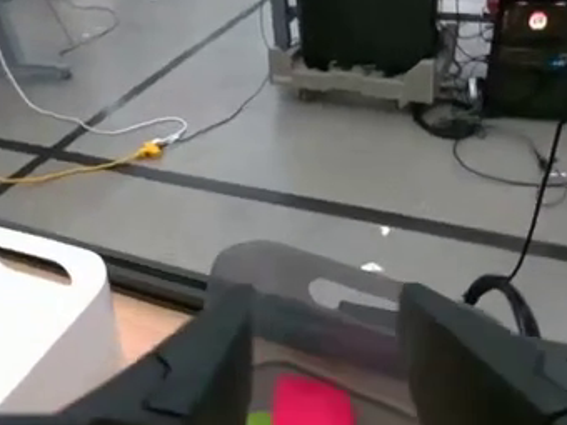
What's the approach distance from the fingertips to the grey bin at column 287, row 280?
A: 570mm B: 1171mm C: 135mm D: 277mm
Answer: C
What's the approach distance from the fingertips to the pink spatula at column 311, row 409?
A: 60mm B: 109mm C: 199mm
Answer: B
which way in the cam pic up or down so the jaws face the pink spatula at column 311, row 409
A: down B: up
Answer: A
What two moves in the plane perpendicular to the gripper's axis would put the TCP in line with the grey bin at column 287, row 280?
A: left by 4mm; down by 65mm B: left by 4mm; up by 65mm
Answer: A
